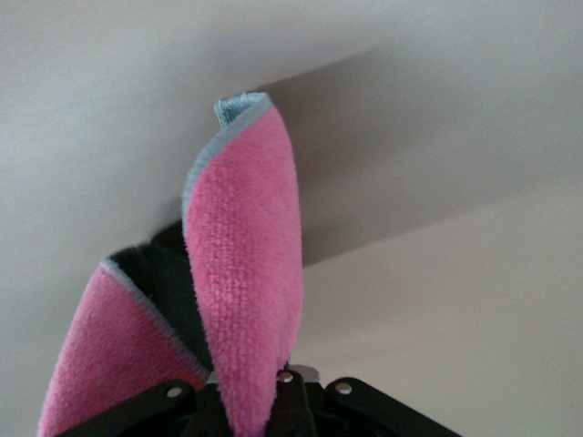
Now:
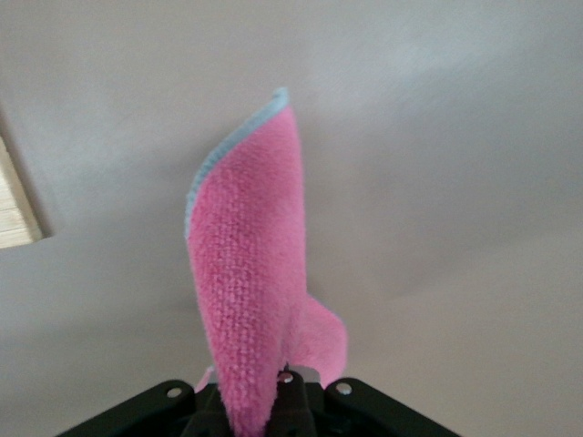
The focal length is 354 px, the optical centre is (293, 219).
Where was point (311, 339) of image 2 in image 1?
hidden
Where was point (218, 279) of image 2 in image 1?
moved
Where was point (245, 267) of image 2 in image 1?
moved
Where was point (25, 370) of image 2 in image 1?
out of view
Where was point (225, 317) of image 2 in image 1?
moved
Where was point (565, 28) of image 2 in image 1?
out of view
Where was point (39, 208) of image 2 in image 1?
out of view
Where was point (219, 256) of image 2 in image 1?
moved
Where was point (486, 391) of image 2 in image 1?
[525, 366]
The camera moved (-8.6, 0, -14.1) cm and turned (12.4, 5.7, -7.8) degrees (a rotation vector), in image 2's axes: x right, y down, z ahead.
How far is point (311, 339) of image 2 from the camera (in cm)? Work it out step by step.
Same point in image 1: hidden, so can't triangulate
Depth ≈ 23.9 cm
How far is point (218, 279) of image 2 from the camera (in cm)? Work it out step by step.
Same point in image 1: it moved, so can't triangulate
Depth ≈ 13.4 cm
